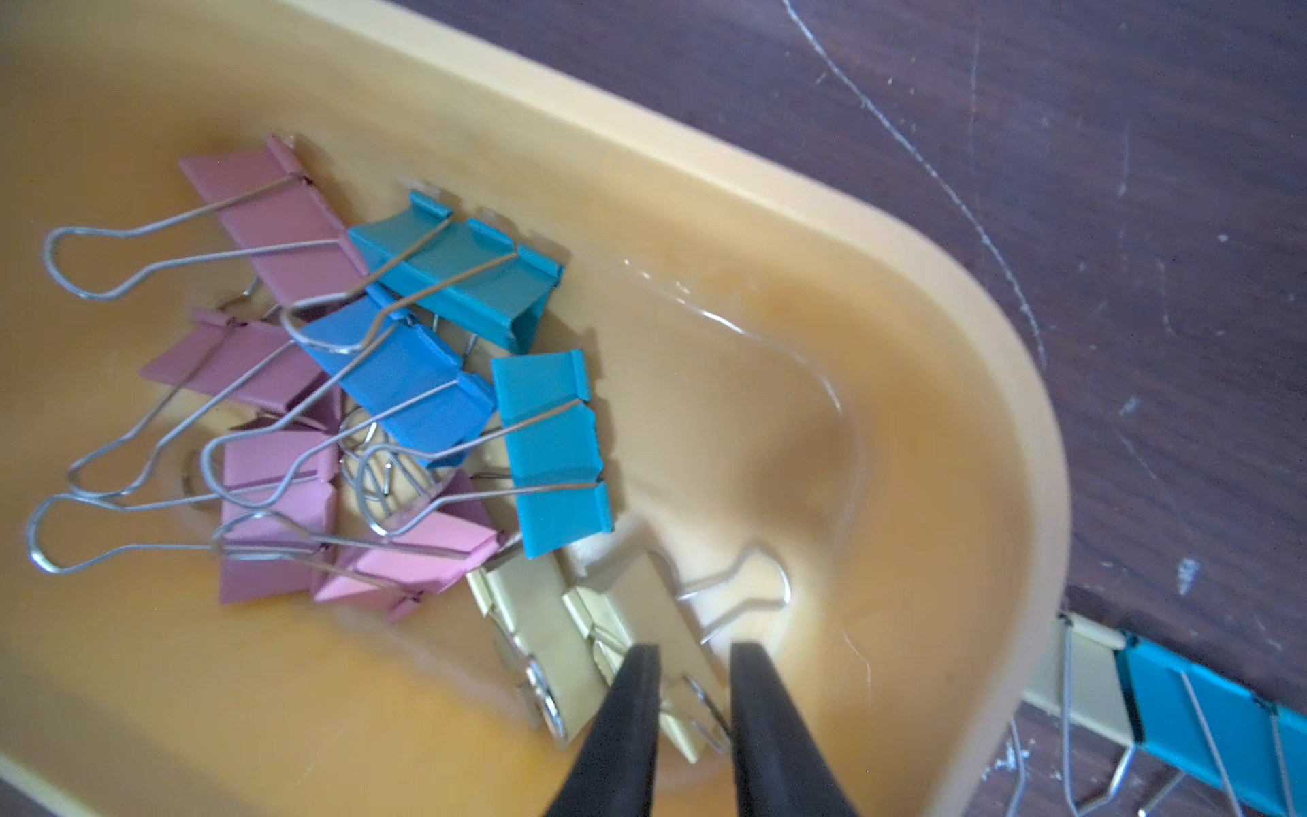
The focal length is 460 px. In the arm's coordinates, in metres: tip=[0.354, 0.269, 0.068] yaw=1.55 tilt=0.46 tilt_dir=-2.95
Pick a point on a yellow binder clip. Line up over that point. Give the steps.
Yellow binder clip: pixel (636, 600)
Going straight down, the gripper lands at: (690, 586)
Offset right in the picture ≈ -0.015 m
Offset up in the picture ≈ -0.002 m
Picture right, in the arm's axes = (cos(yaw), sin(yaw)) = (cos(1.55), sin(1.55)) = (0.021, 1.000)
Picture up, in the arm's axes = (-sin(yaw), cos(yaw)) = (-1.000, 0.021)
Move = offset right × picture right + offset up × picture up = -0.015 × (0.021, 1.000) + (-0.002) × (-1.000, 0.021) = (0.002, -0.015) m
Goal = tip + move = (0.354, 0.269) + (0.002, -0.015) = (0.356, 0.254) m
Length of the move = √(0.002² + (-0.015)²) = 0.015 m
Lined up before the move (within 0.02 m)? 0.015 < 0.02, so yes
